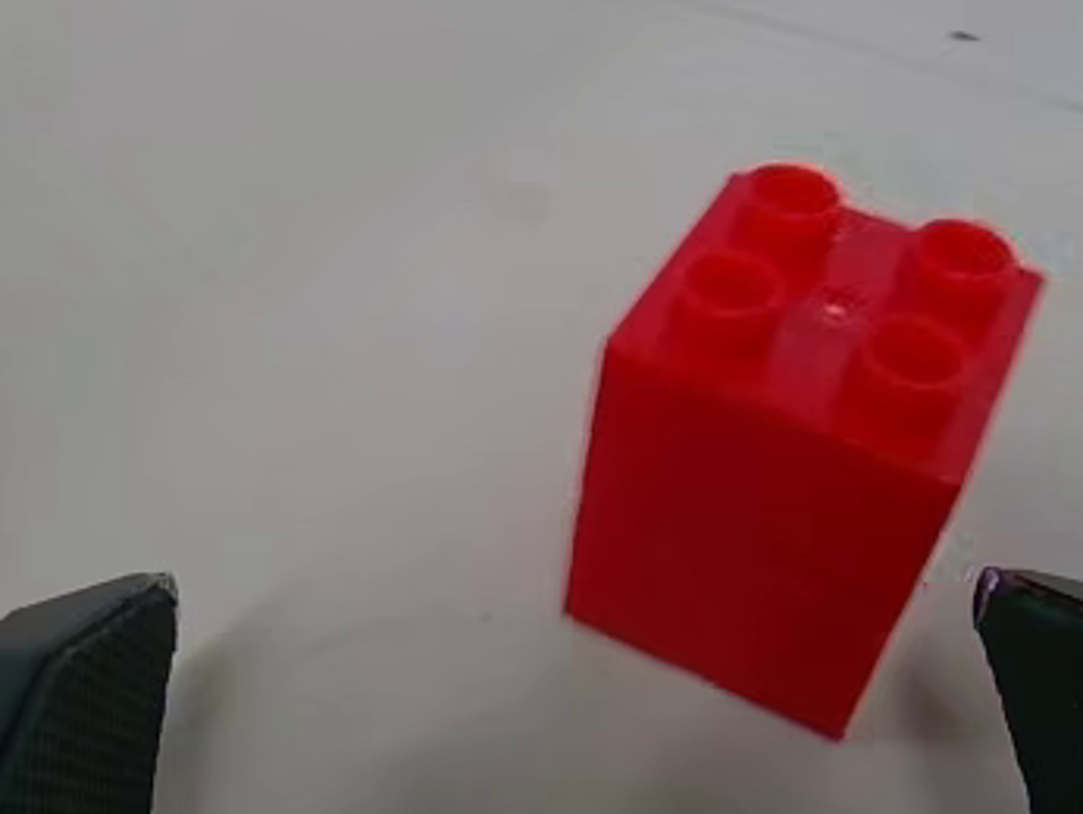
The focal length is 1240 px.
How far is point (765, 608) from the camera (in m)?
0.111
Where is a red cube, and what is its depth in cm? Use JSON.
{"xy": [802, 374], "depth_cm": 10.1}
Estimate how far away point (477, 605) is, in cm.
12.8
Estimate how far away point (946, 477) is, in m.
0.094
